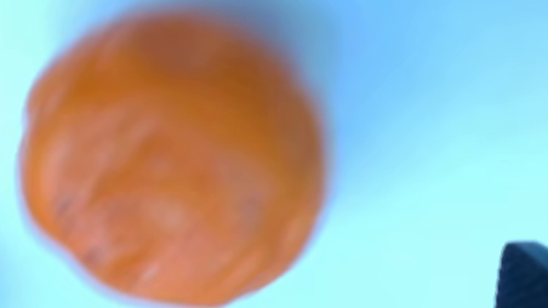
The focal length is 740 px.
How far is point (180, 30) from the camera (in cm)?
19.0
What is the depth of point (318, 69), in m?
0.211
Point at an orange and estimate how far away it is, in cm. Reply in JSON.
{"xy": [173, 186], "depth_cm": 17.9}
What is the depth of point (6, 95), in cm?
21.7
